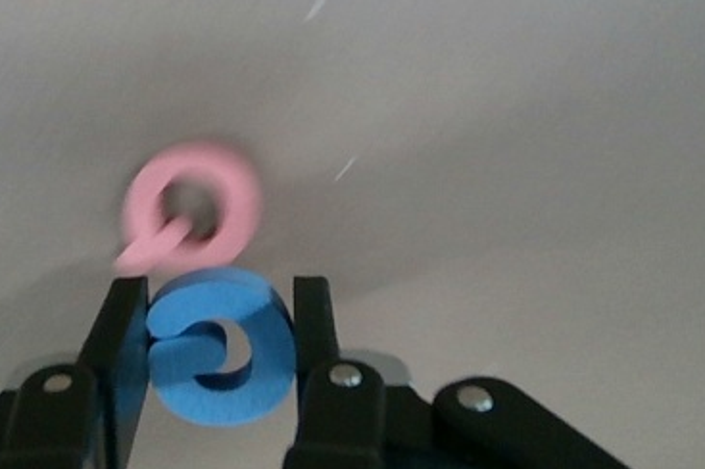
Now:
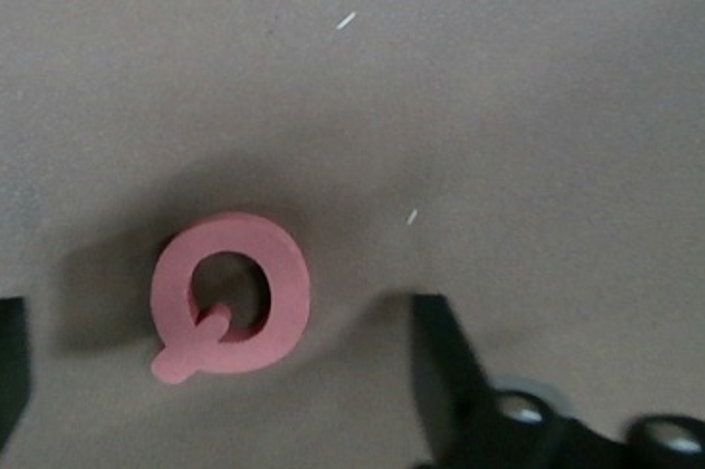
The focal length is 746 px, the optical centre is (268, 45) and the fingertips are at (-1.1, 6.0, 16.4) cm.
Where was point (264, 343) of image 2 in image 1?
[215, 248]
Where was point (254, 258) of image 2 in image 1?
[215, 184]
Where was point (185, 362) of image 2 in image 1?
[148, 258]
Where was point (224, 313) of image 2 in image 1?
[185, 222]
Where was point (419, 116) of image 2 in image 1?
[367, 87]
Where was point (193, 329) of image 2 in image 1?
[157, 234]
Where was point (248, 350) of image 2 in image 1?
[202, 252]
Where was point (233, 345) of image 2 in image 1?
[190, 247]
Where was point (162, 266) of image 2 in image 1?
[136, 184]
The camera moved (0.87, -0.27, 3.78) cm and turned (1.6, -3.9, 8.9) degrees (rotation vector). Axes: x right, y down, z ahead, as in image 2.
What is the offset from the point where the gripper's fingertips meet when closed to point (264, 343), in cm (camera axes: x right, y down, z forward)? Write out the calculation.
Match in image 1: (215, 248)
Lens distortion: small
Corrected for the turn = (215, 248) rotated by (-1.6, 3.9, -8.9) degrees = (299, 272)
Disparity in y = 272 - 343 = -71 px
Pixels from centre = 272 - 45 = 227 px
Depth = (focal length * move down - pixels from centre * move ahead) / disparity = (746 * (-0.27) - 227 * 3.78) / (-71) = (-201.42 - 858.06) / (-71) = -1059.48 / (-71) = 14.9 cm
Right of the camera = (x - centre x) * depth / focal length = (264 - 268) * 14.9 / 746 = -0.1 cm
Down from the camera = (y - centre y) * depth / focal length = (343 - 45) * 14.9 / 746 = 6.0 cm
From the fingertips = (right, down, depth) - fingertips = (-0.1, 6.0, 14.9) - (-1.1, 6.0, 16.4) = (1.0, 0.0, -1.5) cm
If I closed now, would that point be between the fingertips? yes
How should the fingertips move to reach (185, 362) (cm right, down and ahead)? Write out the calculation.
Match in image 1: (148, 258)
Lens distortion: small
Corrected for the turn = (148, 258) rotated by (-1.6, 3.9, -8.9) degrees = (235, 291)
Disparity in y = 291 - 362 = -71 px
Pixels from centre = 291 - 45 = 246 px
Depth = (focal length * move down - pixels from centre * move ahead) / disparity = (746 * (-0.27) - 246 * 3.78) / (-71) = (-201.42 - 929.88) / (-71) = -1131.3 / (-71) = 15.9 cm
Right of the camera = (x - centre x) * depth / focal length = (185 - 268) * 15.9 / 746 = -1.8 cm
Down from the camera = (y - centre y) * depth / focal length = (362 - 45) * 15.9 / 746 = 6.8 cm
From the fingertips = (right, down, depth) - fingertips = (-1.8, 6.8, 15.9) - (-1.1, 6.0, 16.4) = (-0.7, 0.8, -0.5) cm
If I closed now, would that point be between the fingertips? yes
